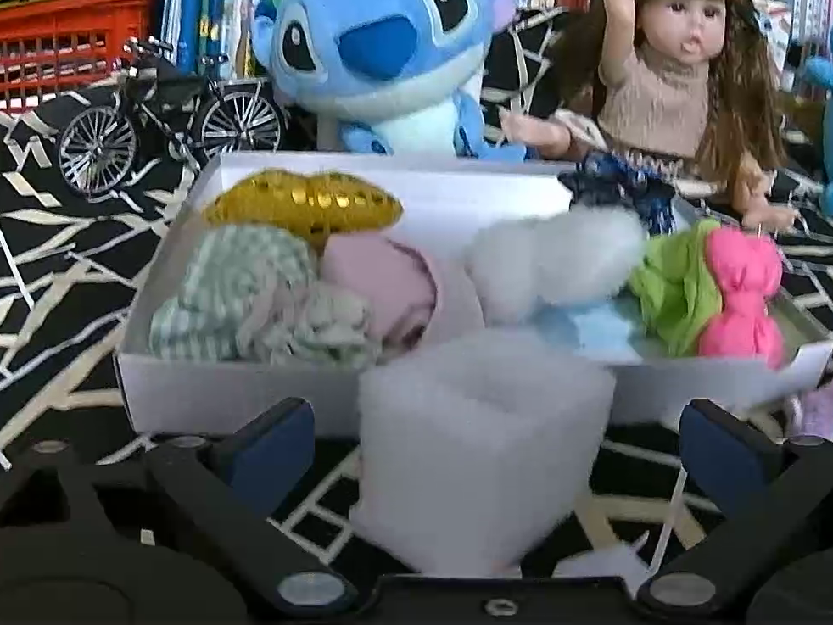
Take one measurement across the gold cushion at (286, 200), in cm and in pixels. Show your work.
Physical span ~ 7.4 cm
Opposite edges: (229, 187), (391, 226)
Span in pixels = sqrt((391 - 229)**2 + (226 - 187)**2) = 167 px
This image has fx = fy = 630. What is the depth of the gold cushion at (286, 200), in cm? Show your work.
Distance = focal length * physical span / span in pixels = 630 * 7.4 / 167 = 27.9 cm
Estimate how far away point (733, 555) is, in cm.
6.3
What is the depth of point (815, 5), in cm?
60.0
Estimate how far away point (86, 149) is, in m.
0.358
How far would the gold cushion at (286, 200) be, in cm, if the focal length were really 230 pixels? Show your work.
Distance = focal length * physical span / span in pixels = 230 * 7.4 / 167 = 10.2 cm
